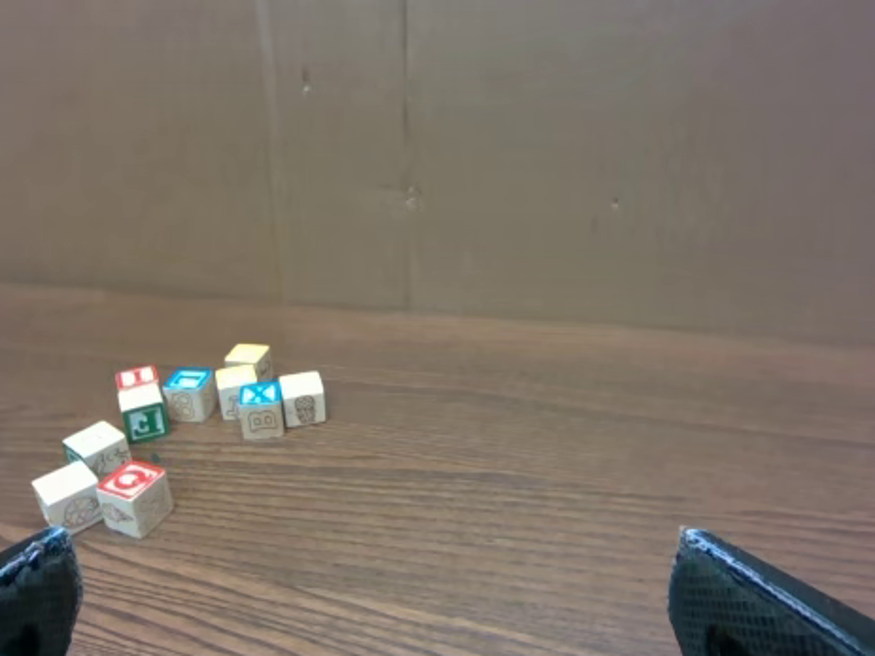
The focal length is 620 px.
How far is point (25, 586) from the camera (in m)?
0.08
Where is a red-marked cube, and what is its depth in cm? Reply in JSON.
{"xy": [131, 496], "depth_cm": 35.5}
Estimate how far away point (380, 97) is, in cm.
57.6
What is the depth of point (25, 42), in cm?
66.6
